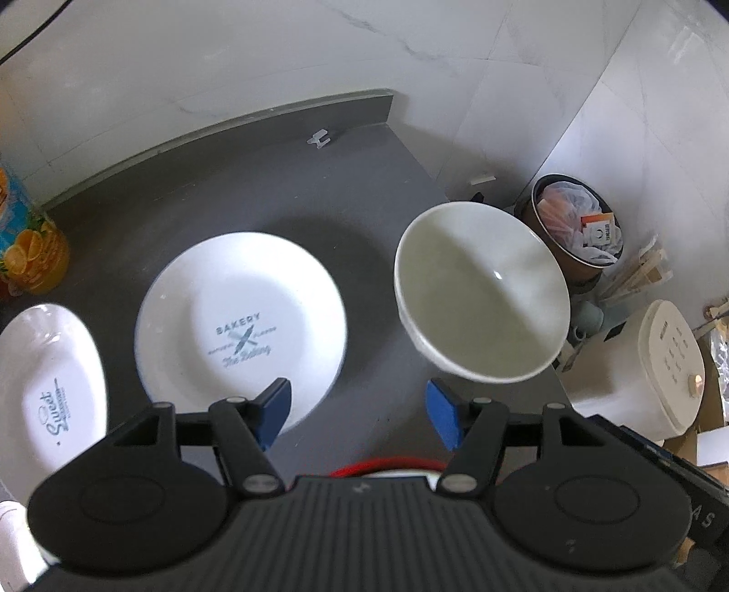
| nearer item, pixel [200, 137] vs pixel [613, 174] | Pixel [200, 137] |
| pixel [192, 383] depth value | 25 cm |
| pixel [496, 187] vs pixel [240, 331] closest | Pixel [240, 331] |
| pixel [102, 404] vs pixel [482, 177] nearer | Pixel [102, 404] |
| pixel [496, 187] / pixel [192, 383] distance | 81 cm |
